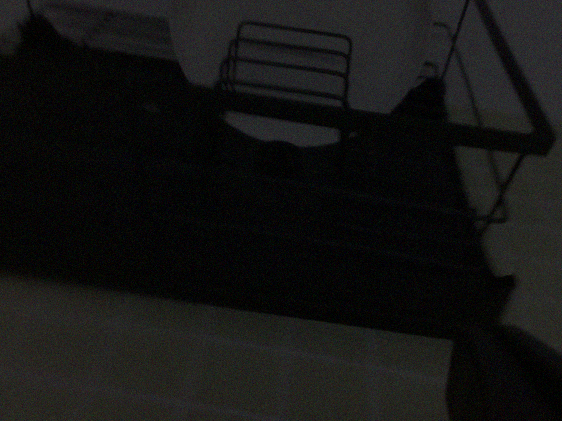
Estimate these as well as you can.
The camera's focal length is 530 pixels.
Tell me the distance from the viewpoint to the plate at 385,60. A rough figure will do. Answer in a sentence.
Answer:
Measured from the camera, the plate at 385,60 is 39 cm away.
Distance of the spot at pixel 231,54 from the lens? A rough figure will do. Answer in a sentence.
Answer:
Relative to the camera, the spot at pixel 231,54 sits at a depth of 39 cm.
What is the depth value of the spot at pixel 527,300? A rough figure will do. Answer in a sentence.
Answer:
The spot at pixel 527,300 appears at a camera distance of 36 cm.
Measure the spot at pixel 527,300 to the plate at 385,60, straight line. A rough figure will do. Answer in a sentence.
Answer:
distance from the spot at pixel 527,300 to the plate at 385,60 is roughly 19 cm
